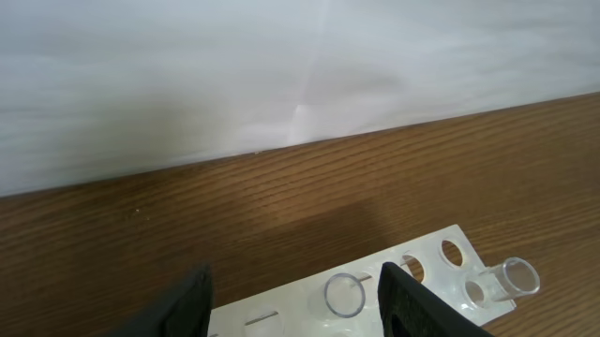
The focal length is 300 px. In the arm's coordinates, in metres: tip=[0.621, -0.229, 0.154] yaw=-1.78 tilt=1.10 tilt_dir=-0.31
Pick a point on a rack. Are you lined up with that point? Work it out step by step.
Rack: at (441, 255)
Where the gripper would land, going straight down: below the picture
Offset right in the picture ~ 0.097 m
Offset up in the picture ~ 0.042 m
Picture right, in the arm's axes = (cos(yaw), sin(yaw)) = (cos(-1.78), sin(-1.78)) = (-0.208, -0.978)
Picture up, in the arm's axes = (-sin(yaw), cos(yaw)) = (0.978, -0.208)
Move = offset right * picture right + offset up * picture up = 0.097 * (-0.208, -0.978) + 0.042 * (0.978, -0.208) = (0.021, -0.104) m
Target = tip + move = (0.621, -0.229) + (0.021, -0.104) = (0.642, -0.333) m
Distance to move = sqrt(0.021**2 + (-0.104)**2) = 0.106 m
Lined up (within 0.02 m)? 0.106 >= 0.02, so no
